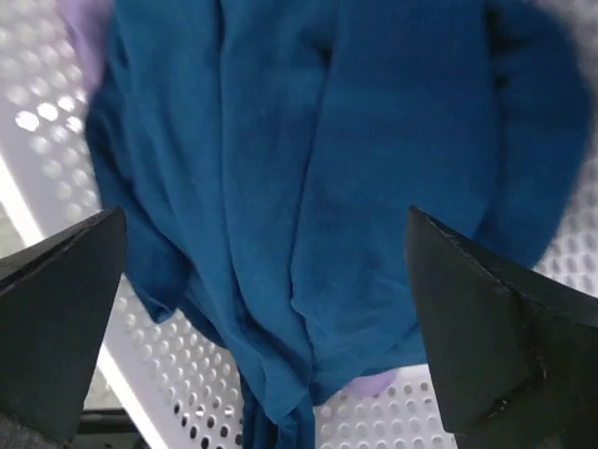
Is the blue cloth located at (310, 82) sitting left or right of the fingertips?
Looks like right.
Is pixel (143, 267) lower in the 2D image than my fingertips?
Yes.
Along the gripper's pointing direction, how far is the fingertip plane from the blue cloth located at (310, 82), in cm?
6.2 centimeters.
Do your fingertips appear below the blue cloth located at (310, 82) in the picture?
Yes.
